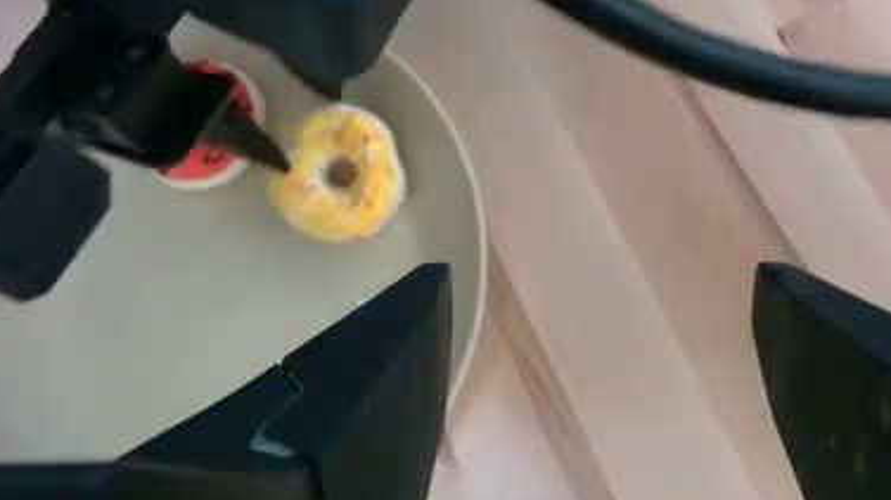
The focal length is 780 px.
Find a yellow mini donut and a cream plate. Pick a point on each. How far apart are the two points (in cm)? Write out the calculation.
Yellow mini donut: pixel (342, 190), depth ≈ 28.0 cm
Cream plate: pixel (200, 287), depth ≈ 29.4 cm
Gap across the image ≈ 6.9 cm
Depth gap = 29.4 − 28.0 = 1.4 cm
Total distance = √(gap across the image² + depth gap²) = √(6.9² + 1.4²) = 7.0 cm
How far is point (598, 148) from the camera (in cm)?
29.3
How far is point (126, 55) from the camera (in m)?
0.18
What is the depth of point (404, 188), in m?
0.29
